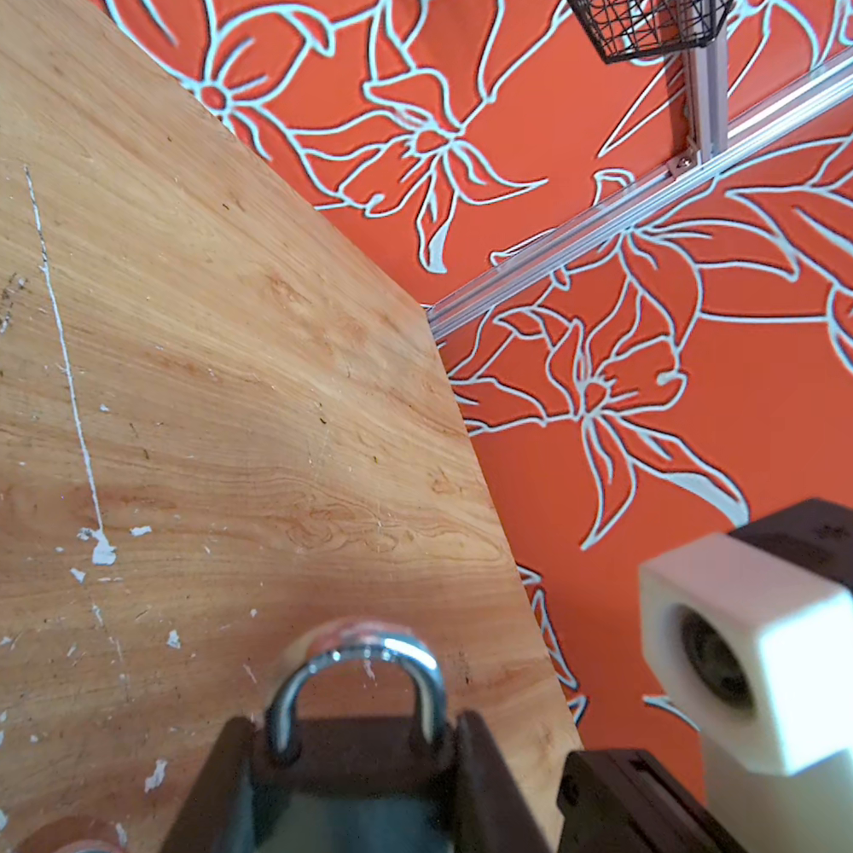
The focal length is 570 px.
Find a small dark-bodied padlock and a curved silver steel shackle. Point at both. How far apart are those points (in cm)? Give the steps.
Small dark-bodied padlock: at (353, 780), depth ≈ 7.8 cm
Curved silver steel shackle: at (347, 638), depth ≈ 7.7 cm
Difference in the image plane ≈ 1.8 cm
Depth difference = 7.8 - 7.7 = 0.1 cm
Distance = √(difference in the image plane² + depth difference²) = √(1.8² + 0.1²) = 1.8 cm
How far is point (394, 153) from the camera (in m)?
0.60
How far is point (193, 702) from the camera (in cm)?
22.4
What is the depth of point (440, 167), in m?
0.64
